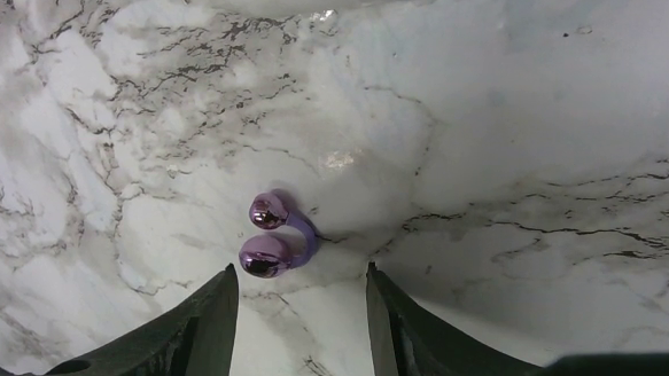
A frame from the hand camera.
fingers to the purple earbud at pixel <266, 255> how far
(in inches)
0.6
